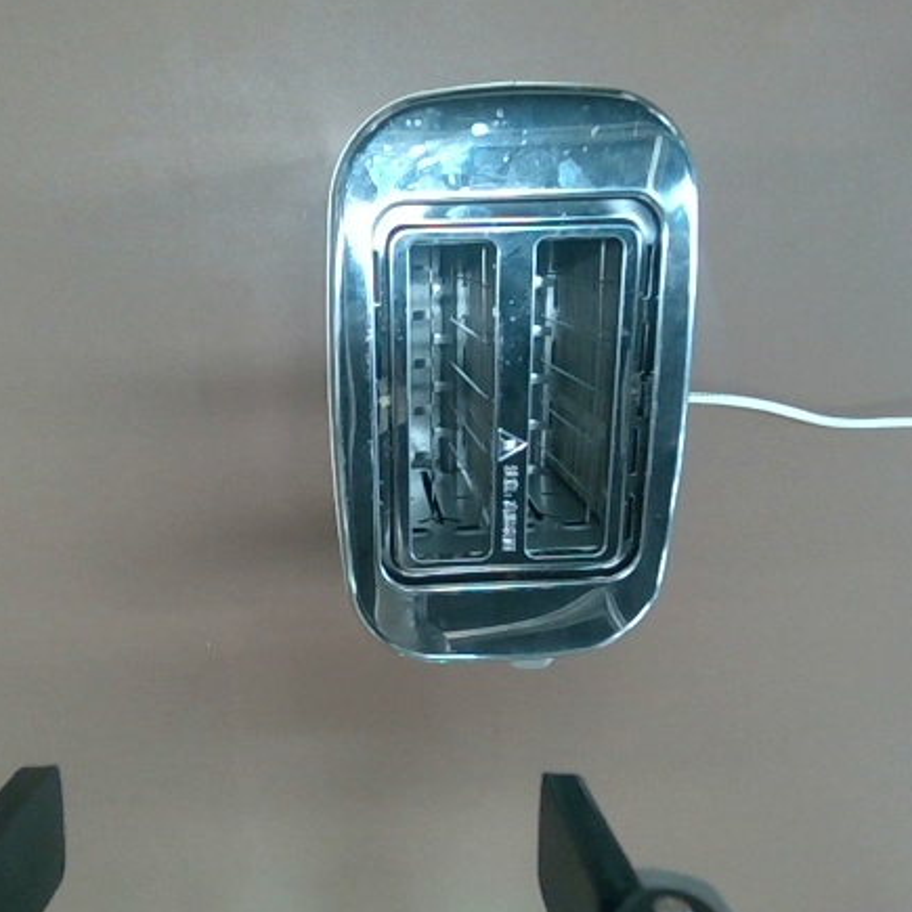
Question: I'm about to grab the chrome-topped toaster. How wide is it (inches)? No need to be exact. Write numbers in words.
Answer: six inches

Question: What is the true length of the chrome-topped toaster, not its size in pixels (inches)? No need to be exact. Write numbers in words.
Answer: ten inches

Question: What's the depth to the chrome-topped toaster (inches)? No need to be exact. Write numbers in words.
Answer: fourteen inches

